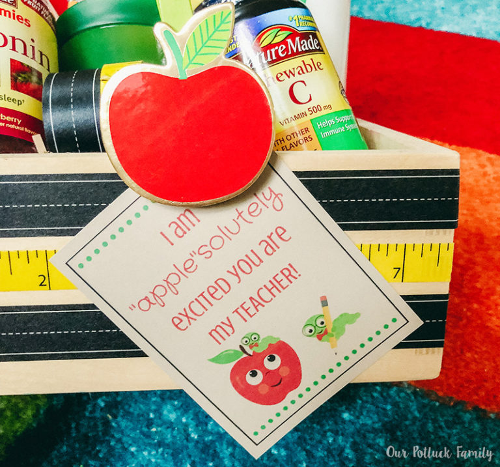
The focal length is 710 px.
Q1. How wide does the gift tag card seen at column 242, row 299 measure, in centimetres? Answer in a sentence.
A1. Measured across, the gift tag card seen at column 242, row 299 comes to 10.7cm.

